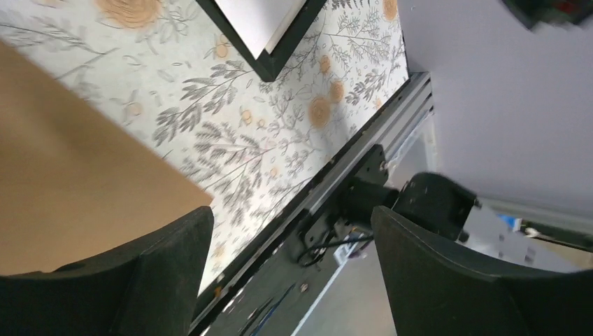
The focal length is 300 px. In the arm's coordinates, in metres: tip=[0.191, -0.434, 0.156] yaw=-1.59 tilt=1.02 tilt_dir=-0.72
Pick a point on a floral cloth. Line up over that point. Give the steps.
Floral cloth: pixel (247, 133)
Going straight down, the gripper lands at: (172, 175)
Gap right in the picture ≈ 0.075 m
Gap up in the picture ≈ 0.031 m
Picture right, in the arm's axes = (cos(yaw), sin(yaw)) = (cos(-1.59), sin(-1.59)) = (-0.019, -1.000)
Picture up, in the arm's axes = (-sin(yaw), cos(yaw)) = (1.000, -0.019)
Move = gap right × picture right + gap up × picture up = 0.075 × (-0.019, -1.000) + 0.031 × (1.000, -0.019) = (0.030, -0.076) m
New position = tip + move = (0.191, -0.434) + (0.030, -0.076) = (0.221, -0.510) m
Distance to move = √(0.030² + (-0.076)²) = 0.082 m
Lined up to begin with (within 0.02 m)? 0.082 ≥ 0.02, so no
